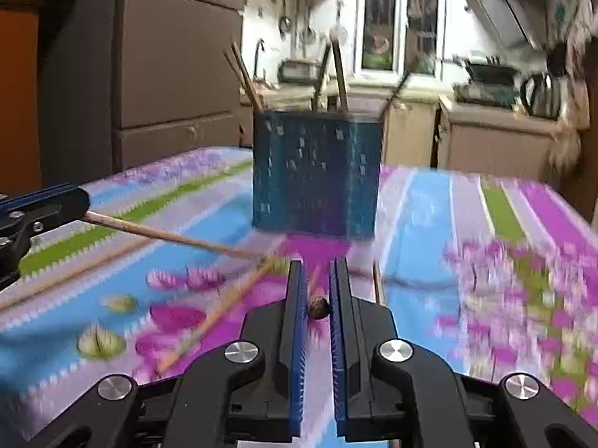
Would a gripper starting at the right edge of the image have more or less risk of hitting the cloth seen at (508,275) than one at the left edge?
more
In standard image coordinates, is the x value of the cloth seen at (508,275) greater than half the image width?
yes
